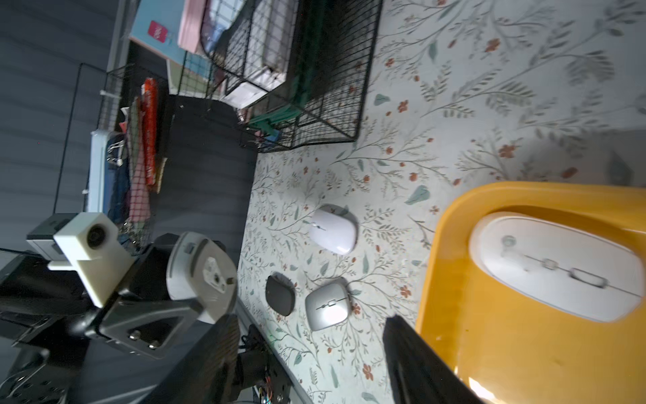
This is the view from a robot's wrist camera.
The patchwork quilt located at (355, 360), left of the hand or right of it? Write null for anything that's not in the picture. null
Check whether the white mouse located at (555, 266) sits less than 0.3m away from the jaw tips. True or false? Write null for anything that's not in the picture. true
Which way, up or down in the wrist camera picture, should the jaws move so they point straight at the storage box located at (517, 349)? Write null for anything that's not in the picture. Needs to go down.
